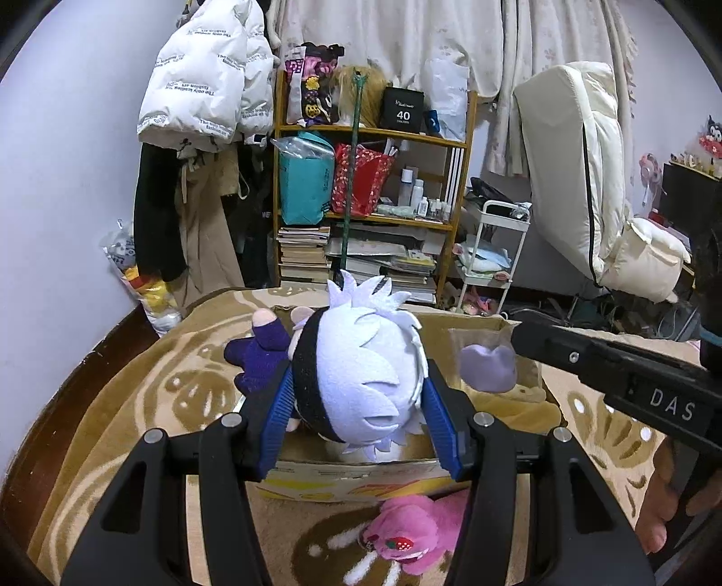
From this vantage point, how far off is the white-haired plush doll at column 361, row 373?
10 cm
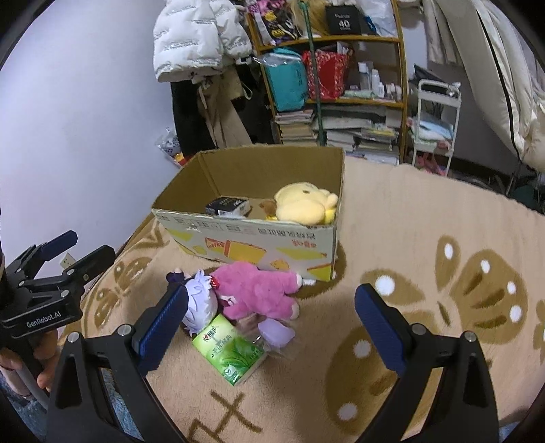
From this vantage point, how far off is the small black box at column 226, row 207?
34 cm
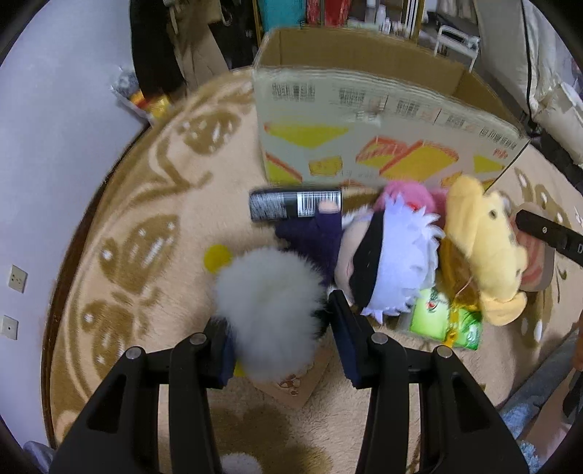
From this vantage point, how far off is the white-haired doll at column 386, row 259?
12 cm
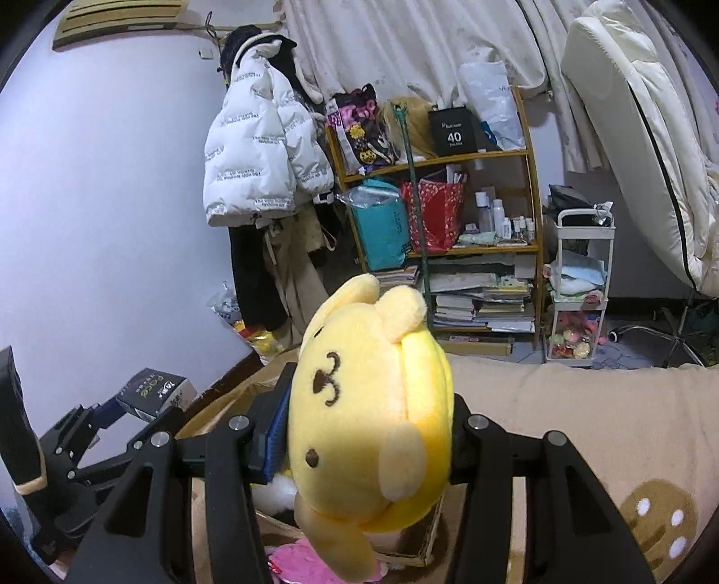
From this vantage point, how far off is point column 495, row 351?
102 cm
